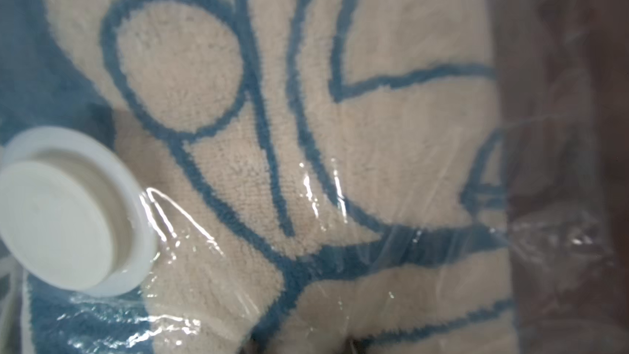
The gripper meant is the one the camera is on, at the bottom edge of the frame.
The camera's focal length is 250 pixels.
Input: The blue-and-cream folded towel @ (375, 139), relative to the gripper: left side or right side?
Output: right
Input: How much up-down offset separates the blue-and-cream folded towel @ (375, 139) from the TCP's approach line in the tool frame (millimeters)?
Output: 71 mm up
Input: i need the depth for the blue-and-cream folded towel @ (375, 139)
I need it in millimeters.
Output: about 80 mm
